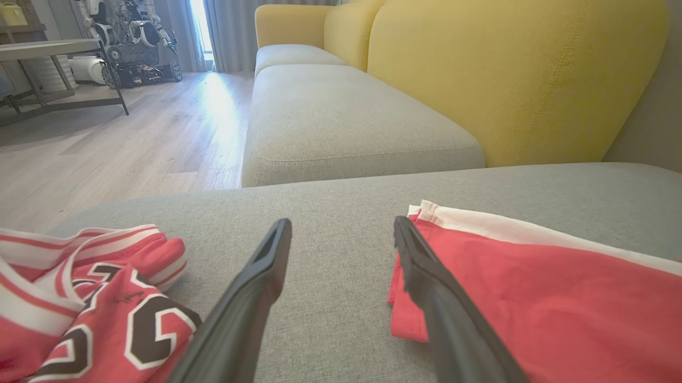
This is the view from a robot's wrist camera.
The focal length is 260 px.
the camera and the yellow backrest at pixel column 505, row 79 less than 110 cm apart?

yes

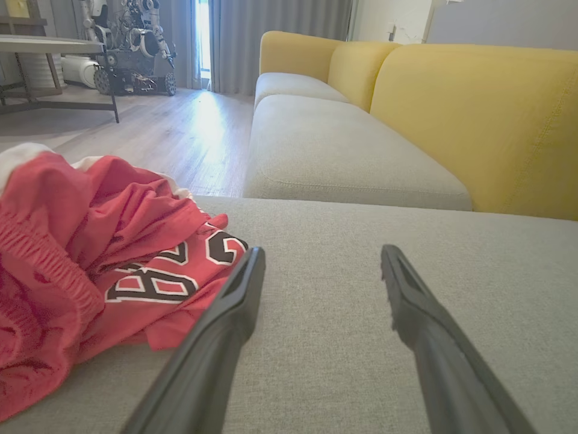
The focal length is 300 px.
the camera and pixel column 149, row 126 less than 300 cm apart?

yes

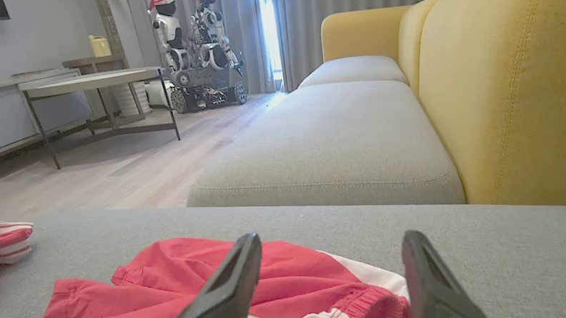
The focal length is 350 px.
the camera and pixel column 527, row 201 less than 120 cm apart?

yes

